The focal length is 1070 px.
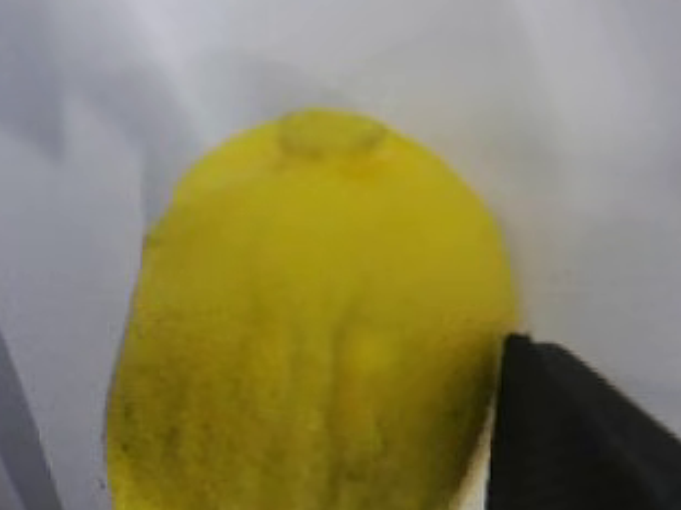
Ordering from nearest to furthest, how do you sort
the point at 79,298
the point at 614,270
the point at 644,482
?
the point at 644,482, the point at 614,270, the point at 79,298

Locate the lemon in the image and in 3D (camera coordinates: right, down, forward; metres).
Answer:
(307, 390), at (-0.003, 0.013, 0.108)

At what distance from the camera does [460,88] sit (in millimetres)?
134

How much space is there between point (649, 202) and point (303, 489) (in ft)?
0.17

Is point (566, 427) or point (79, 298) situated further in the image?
point (79, 298)

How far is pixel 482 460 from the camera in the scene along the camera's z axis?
13.2cm

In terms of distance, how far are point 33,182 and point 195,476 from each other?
3.38 inches

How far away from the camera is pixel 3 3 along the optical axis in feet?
0.57

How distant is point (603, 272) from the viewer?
0.428 ft

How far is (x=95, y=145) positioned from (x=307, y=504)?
0.273 ft

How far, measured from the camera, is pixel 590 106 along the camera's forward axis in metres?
0.13

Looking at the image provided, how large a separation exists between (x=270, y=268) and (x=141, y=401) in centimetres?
2.3

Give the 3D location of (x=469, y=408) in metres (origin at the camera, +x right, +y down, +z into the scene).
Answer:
(0.014, 0.016, 0.119)

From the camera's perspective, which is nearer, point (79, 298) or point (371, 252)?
point (371, 252)

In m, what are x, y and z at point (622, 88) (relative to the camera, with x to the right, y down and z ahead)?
(0.031, -0.019, 0.124)

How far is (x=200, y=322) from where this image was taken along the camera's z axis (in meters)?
0.11

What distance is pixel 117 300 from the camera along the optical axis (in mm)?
178

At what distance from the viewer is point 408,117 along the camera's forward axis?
13.8cm
